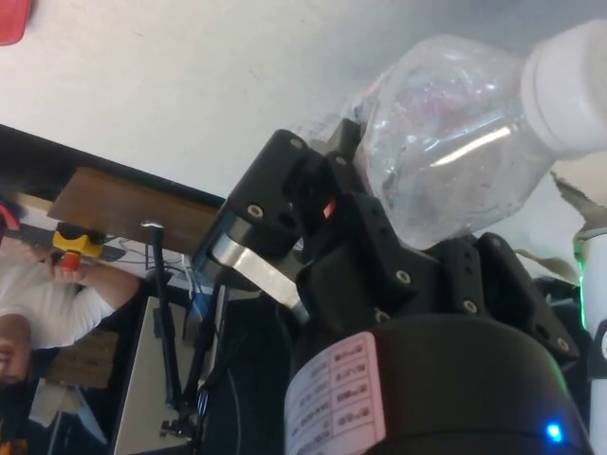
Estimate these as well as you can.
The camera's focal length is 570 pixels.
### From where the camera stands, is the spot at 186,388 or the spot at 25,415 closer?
the spot at 186,388

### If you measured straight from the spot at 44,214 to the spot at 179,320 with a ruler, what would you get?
0.6 m

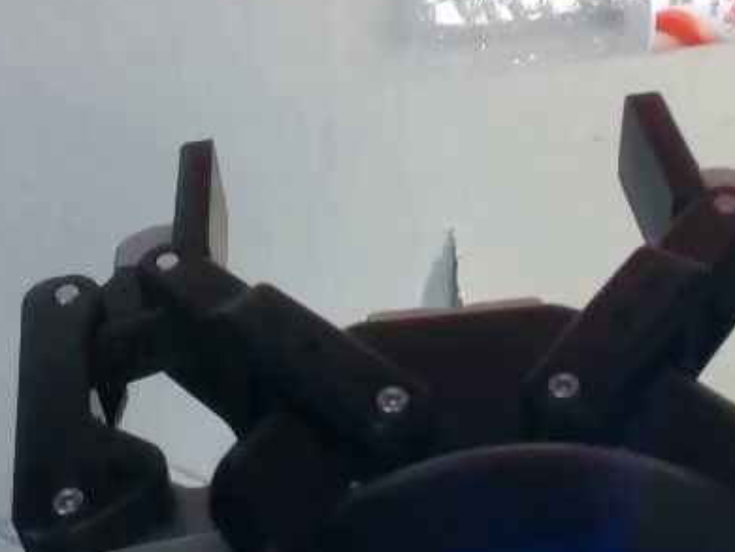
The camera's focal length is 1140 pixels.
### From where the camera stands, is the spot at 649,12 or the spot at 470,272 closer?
the spot at 649,12

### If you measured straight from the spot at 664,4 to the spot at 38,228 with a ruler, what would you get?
0.4 m

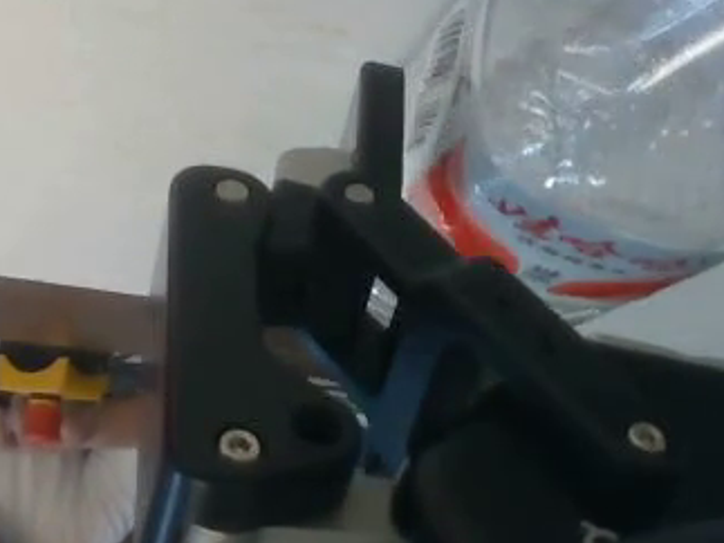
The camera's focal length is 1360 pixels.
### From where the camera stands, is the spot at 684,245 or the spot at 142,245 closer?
the spot at 684,245

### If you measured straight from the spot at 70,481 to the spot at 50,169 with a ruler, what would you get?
1.6 m

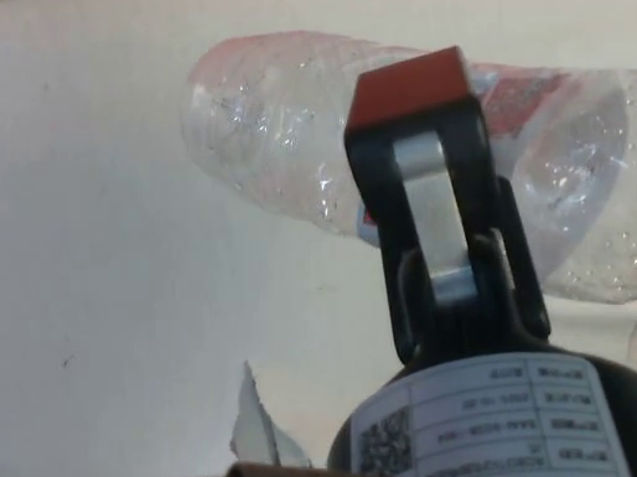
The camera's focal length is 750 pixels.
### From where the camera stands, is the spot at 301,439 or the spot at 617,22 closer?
the spot at 617,22

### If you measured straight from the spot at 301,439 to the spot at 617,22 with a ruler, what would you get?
0.5 m

